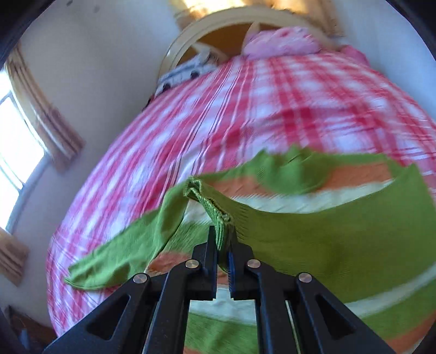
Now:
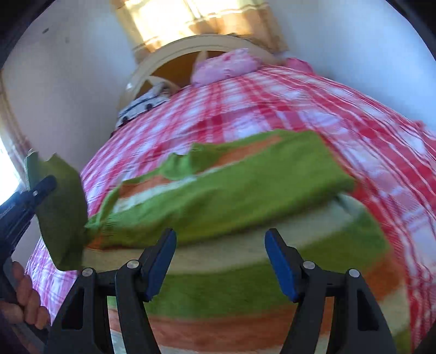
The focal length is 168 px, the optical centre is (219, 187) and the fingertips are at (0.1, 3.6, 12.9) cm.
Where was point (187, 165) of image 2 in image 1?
[294, 178]
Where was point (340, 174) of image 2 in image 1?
out of view
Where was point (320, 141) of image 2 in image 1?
[422, 183]
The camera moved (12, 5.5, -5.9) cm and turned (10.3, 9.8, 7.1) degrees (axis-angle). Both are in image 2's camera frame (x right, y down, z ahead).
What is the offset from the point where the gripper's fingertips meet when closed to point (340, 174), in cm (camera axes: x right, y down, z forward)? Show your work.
Same point in image 1: out of view, so can't triangulate
Depth ~ 15.4 cm
Right of the camera ~ 13.8 cm
Down from the camera ~ -1.5 cm
Offset = (right, down, depth) - fingertips = (13.8, -1.5, 15.4) - (0.1, 3.6, 12.9) = (13.7, -5.1, 2.5) cm
Between the fingers? no
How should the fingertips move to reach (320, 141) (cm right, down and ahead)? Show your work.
Same point in image 1: (422, 183)
Lens distortion: too large to triangulate
Depth ~ 21.4 cm
Right of the camera ~ 15.4 cm
Down from the camera ~ -7.0 cm
Offset = (right, down, depth) - fingertips = (15.4, -7.0, 21.4) - (0.1, 3.6, 12.9) = (15.3, -10.6, 8.5) cm
Between the fingers? no
